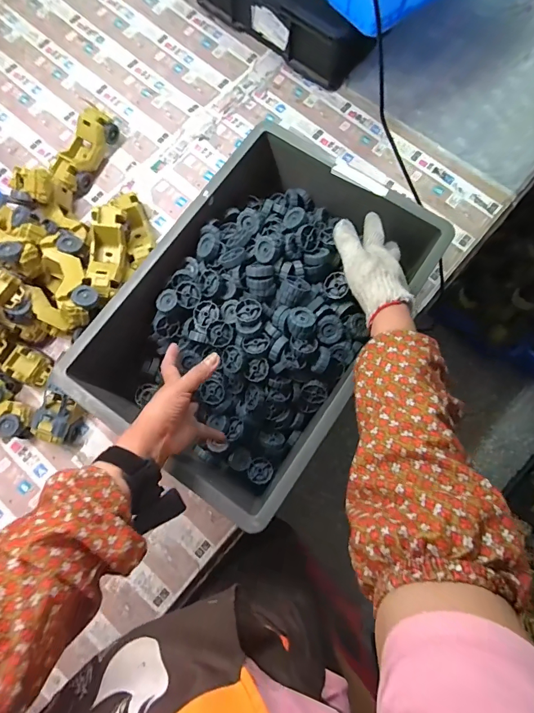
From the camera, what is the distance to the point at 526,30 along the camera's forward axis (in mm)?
848

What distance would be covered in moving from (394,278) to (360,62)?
649mm

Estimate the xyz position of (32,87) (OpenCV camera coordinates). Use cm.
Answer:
(-52.2, -60.0, 83.8)

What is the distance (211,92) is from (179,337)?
59.5 centimetres

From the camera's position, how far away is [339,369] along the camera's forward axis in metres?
0.560

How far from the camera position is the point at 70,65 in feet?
2.787

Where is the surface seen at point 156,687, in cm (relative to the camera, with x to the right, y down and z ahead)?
(-8.4, 25.2, 28.6)

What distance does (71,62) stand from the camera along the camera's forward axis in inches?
33.48

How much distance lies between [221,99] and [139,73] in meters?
0.195

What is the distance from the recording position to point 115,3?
34.70 inches

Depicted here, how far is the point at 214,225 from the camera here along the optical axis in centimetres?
60.8

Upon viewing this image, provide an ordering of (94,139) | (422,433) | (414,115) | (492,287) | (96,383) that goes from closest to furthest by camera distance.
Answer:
1. (422,433)
2. (96,383)
3. (94,139)
4. (414,115)
5. (492,287)

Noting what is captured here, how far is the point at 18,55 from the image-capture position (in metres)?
0.855

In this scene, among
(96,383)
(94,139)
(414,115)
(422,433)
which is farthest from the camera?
(414,115)

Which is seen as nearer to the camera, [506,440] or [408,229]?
[408,229]

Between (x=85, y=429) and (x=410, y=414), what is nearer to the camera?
(x=410, y=414)

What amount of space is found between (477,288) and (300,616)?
1068 mm

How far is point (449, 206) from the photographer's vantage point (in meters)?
0.749

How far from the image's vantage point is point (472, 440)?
1301 mm

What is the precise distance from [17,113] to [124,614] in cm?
101.9

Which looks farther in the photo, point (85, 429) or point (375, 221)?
point (85, 429)

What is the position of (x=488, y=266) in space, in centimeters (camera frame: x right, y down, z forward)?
(74.0, -30.1, 125.7)

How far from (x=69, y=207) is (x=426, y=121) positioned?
0.758 metres
